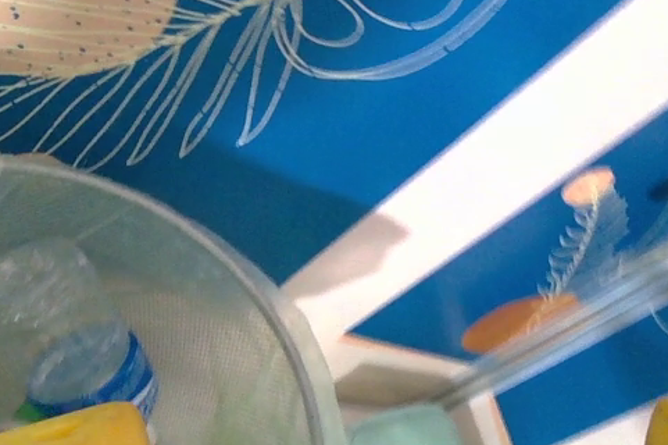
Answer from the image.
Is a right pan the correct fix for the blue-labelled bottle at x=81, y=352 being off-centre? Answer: No
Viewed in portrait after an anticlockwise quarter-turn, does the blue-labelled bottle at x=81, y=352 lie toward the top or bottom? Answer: Bottom
